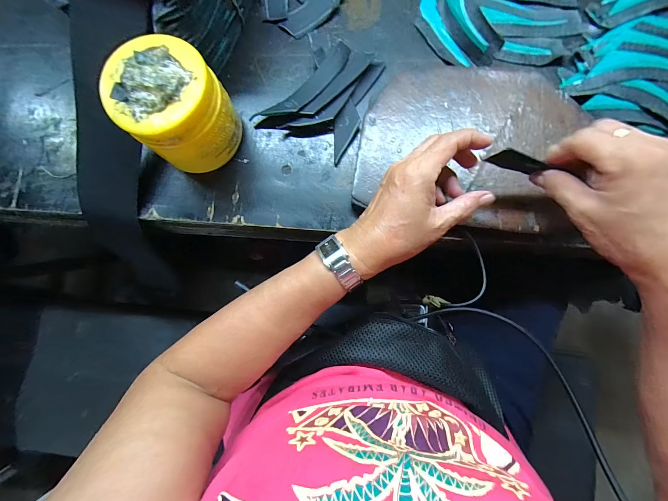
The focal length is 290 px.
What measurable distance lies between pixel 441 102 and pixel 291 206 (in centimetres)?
19.7

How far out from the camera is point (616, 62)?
303 millimetres

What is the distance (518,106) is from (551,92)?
0.128ft

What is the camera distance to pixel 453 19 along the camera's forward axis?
334 mm

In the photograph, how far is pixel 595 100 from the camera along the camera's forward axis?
303 millimetres

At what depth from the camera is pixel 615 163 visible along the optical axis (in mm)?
199

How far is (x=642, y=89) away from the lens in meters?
0.301

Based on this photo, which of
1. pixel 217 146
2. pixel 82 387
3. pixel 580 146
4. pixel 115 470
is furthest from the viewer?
pixel 82 387

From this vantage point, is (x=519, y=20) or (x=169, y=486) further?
(x=519, y=20)

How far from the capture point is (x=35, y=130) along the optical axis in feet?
1.117

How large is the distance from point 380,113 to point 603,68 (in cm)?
23.6

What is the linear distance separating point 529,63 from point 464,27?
0.084 m

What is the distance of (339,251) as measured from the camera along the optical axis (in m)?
0.251

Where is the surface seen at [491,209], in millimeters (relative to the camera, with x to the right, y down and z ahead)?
(160, -42, 299)

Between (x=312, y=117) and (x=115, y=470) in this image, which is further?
(x=312, y=117)

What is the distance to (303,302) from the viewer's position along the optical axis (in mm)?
266

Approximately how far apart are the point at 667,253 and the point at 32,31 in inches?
26.04

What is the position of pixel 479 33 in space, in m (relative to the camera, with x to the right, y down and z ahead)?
(0.158, -0.236, 0.318)

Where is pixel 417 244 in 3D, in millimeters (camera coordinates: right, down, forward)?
(70, -5, 245)

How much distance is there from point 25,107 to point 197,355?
36.8cm

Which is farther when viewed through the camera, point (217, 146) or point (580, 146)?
point (217, 146)

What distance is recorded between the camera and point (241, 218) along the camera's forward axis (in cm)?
32.6

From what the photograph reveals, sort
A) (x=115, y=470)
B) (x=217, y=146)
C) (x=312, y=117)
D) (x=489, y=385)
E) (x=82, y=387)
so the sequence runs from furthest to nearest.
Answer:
(x=82, y=387)
(x=489, y=385)
(x=312, y=117)
(x=217, y=146)
(x=115, y=470)
